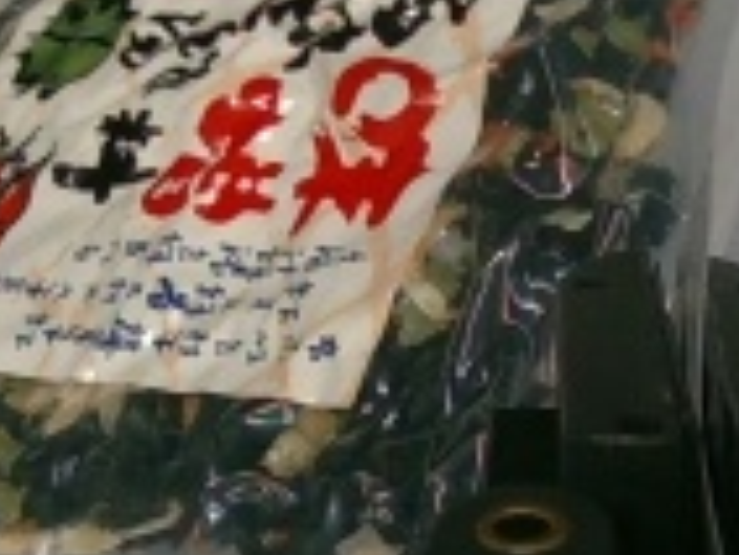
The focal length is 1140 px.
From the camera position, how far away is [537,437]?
0.090 metres

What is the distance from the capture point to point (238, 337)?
16.3 cm

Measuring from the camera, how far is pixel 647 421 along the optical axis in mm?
81

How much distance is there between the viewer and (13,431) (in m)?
0.178

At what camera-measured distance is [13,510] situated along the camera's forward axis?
0.173 m

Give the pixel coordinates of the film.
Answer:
[694, 547]

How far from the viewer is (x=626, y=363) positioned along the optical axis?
8.8cm

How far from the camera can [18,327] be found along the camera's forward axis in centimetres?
18.6

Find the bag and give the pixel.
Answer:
[217, 232]

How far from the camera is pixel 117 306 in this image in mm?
177
